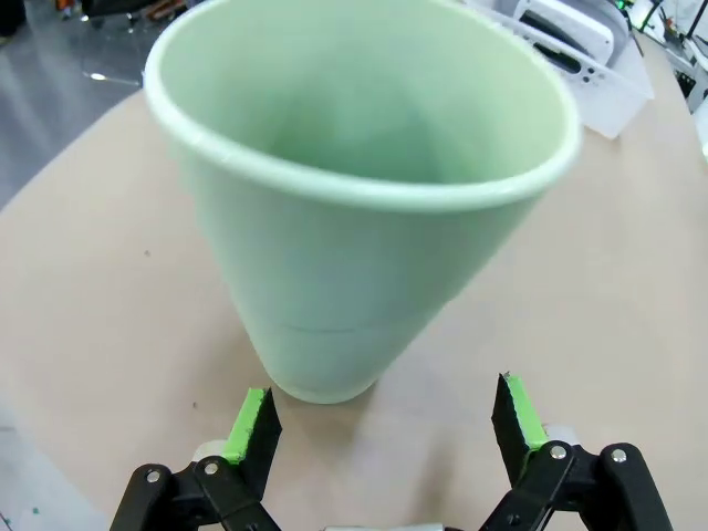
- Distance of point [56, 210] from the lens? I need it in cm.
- 22.2 cm.
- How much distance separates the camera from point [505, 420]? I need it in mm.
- 128 mm.
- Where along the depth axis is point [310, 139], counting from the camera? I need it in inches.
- 5.5 in.
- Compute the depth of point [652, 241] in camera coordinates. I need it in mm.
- 284 mm.
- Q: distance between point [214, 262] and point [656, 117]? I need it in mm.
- 585 mm.
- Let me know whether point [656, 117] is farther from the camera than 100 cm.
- No.
